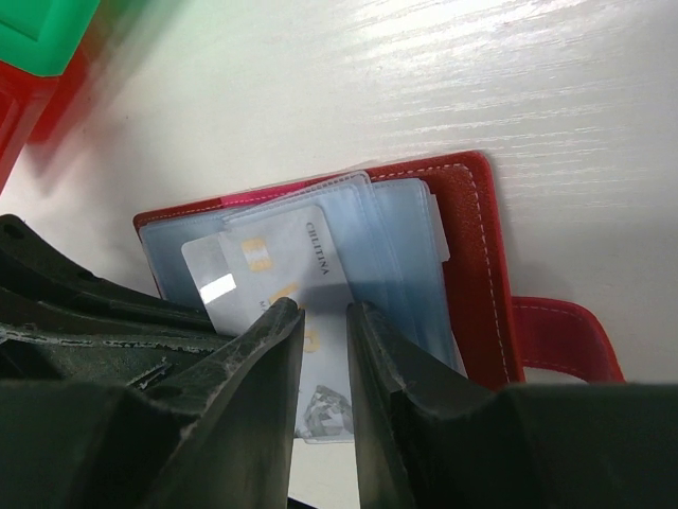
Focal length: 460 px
How much more distant from the viewpoint is the spot at pixel (x=502, y=361) than the spot at pixel (x=602, y=124)? Answer in centimetres. 3.0
The spot at pixel (x=497, y=113): less than 5 centimetres from camera? True or false? false
Which is nearer to the camera, would you say: the spot at pixel (x=20, y=44) or the spot at pixel (x=601, y=148)? spot at pixel (x=601, y=148)
